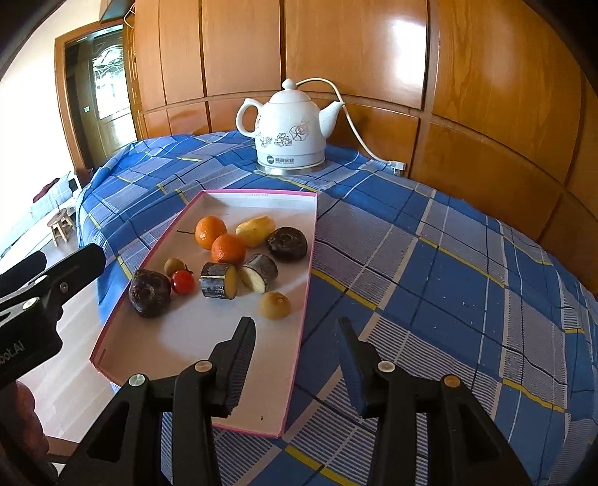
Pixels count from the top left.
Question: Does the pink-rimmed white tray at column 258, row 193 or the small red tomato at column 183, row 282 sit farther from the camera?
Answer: The pink-rimmed white tray.

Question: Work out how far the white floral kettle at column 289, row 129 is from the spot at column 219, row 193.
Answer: 7.1 in.

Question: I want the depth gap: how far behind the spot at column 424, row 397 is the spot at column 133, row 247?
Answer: 9.1 in.

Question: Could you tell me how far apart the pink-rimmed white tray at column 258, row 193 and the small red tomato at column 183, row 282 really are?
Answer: 7.1 in.

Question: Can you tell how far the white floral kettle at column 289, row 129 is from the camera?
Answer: 14.8 in.

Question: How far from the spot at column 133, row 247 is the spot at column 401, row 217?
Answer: 16.9 in.

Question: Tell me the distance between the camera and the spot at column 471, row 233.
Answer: 12.6 in.

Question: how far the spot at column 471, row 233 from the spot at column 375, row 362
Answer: 15.1 in.

